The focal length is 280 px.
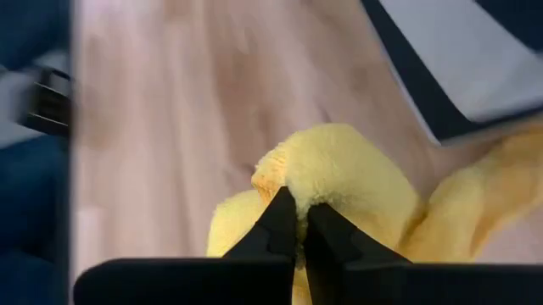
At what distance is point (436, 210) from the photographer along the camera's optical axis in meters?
0.20

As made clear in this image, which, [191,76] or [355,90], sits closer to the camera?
[355,90]

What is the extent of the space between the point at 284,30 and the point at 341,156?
22.3 centimetres

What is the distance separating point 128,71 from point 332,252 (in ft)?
1.18

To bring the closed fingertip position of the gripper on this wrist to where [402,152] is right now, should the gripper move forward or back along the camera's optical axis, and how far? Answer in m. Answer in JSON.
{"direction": "forward", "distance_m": 0.123}

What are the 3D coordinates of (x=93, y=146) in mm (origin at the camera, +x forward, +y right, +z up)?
(324, -211, 8)

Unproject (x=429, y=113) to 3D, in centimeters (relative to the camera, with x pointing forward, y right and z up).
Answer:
(23.5, 13.6, 3.4)

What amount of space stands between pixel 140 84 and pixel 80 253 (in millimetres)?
200

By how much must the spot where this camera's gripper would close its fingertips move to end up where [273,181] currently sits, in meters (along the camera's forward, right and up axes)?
(0.003, -0.010, 0.007)

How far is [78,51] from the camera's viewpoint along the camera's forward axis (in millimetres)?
377

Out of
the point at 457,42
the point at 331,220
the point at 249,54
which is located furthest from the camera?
the point at 249,54

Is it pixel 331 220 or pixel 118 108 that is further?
pixel 118 108

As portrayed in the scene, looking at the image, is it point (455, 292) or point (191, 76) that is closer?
point (455, 292)

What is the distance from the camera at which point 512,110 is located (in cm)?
21.7

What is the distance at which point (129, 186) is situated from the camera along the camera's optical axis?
0.969 feet

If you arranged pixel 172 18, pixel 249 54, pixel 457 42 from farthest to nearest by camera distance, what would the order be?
pixel 172 18, pixel 249 54, pixel 457 42

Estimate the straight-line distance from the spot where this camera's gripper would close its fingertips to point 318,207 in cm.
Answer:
2.2

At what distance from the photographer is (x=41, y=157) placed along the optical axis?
67.5 centimetres

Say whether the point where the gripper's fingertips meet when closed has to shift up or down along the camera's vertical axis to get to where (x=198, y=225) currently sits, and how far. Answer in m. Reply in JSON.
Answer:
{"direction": "down", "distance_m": 0.051}

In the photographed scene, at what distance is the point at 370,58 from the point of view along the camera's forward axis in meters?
0.26

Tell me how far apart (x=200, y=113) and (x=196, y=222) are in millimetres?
114

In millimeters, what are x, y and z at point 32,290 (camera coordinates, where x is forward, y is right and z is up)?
(593, -520, -298)

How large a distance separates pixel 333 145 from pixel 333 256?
0.07 metres

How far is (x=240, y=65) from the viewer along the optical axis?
0.30 meters

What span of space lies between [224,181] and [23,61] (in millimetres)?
1246

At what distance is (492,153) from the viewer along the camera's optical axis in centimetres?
21.1

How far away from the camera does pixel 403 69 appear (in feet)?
0.82
